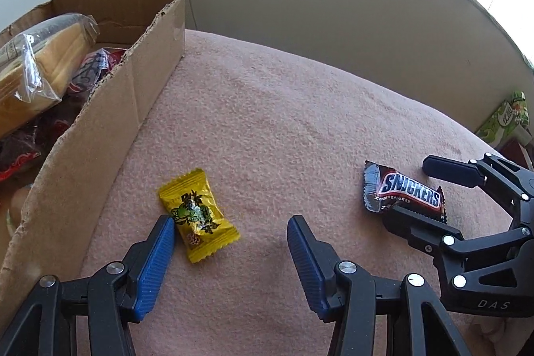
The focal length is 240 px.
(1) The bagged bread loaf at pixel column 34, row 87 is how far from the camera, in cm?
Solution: It's about 8.3 centimeters away.
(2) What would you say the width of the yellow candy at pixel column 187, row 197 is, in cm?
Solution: 2.3 centimeters or so.
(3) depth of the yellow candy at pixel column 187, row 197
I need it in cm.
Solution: Maybe 12.4 centimeters.
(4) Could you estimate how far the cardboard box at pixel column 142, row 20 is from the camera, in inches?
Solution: About 7.3 inches.
